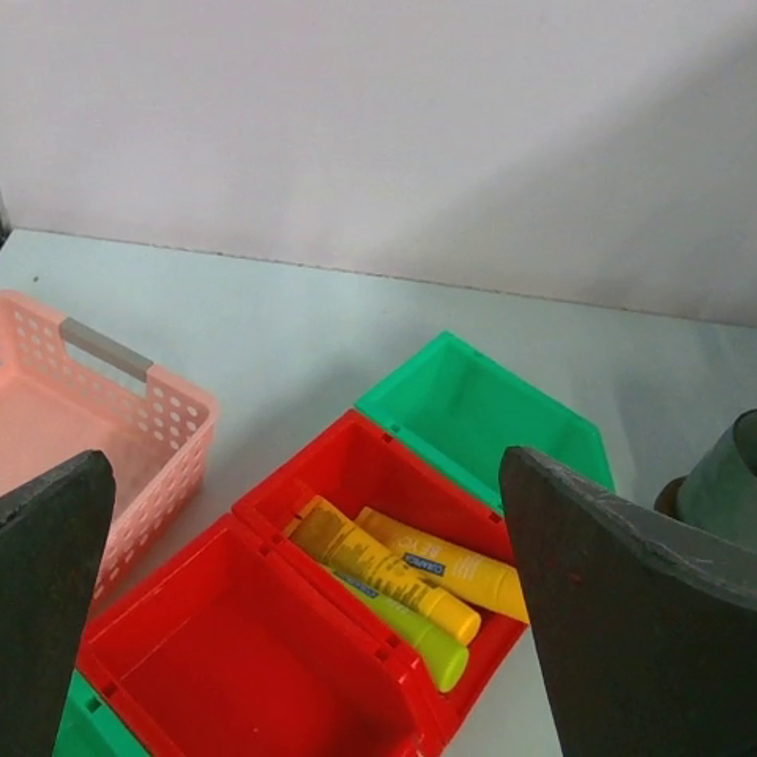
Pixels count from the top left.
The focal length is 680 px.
Question: Give the lateral move that would center the gripper on the yellow-green tube at pixel [442, 653].
A: right 3 in
B: left 3 in
Answer: A

Question: Lateral offset direction of the yellow tube at pixel [480, 579] relative to the TCP: left or right?
A: right
B: left
Answer: A

